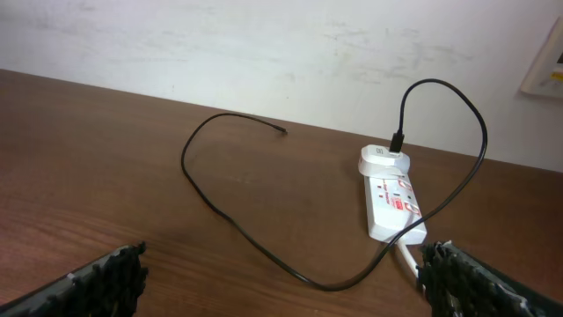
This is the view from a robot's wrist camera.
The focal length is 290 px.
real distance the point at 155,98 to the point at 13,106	10.2 in
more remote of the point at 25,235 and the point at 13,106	the point at 13,106
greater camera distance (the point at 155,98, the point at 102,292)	the point at 155,98
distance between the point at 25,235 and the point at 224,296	8.8 in
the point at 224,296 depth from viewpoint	10.3 in
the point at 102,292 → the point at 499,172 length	25.4 in
